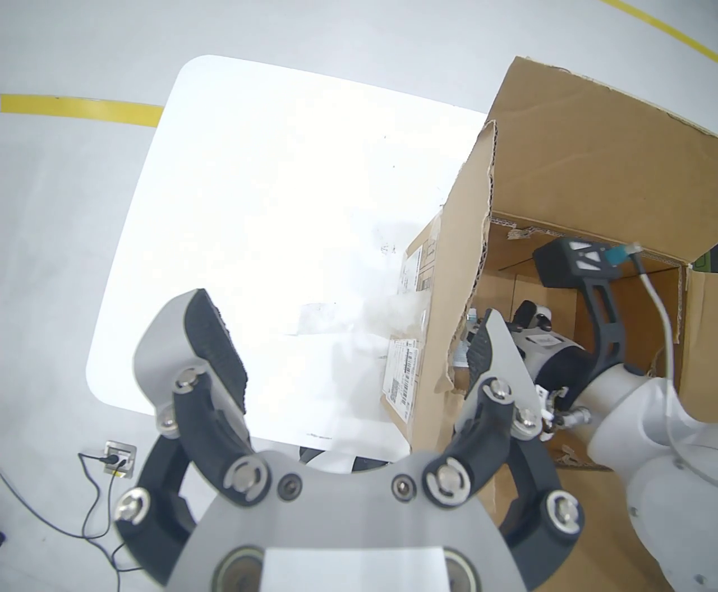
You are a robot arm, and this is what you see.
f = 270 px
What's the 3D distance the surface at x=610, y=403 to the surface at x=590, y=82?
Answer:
0.229 metres.
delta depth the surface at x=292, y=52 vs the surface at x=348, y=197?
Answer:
0.669 metres.
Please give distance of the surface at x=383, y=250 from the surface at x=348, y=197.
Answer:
0.103 metres.
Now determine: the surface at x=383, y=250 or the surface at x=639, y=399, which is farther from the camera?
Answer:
The surface at x=383, y=250.
